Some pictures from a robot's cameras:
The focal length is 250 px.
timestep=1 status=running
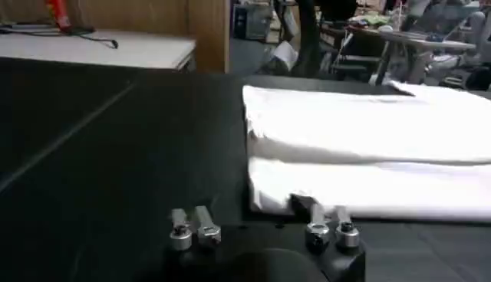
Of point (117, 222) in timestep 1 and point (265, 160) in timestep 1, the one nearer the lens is point (117, 222) in timestep 1.
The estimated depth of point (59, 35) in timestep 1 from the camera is 37 in.
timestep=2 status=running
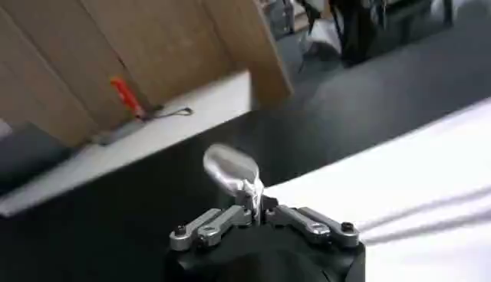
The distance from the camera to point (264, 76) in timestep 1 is 24 in.
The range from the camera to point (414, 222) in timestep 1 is 9 in.
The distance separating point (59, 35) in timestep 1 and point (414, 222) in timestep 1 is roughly 47 in.
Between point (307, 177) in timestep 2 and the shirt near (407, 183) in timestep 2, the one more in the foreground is the shirt near (407, 183) in timestep 2.
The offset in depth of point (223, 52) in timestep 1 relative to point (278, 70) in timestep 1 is -104 in.
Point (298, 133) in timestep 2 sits 17 in from the camera.
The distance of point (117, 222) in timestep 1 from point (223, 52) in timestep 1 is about 37 in.
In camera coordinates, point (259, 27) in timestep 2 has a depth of 37 in.
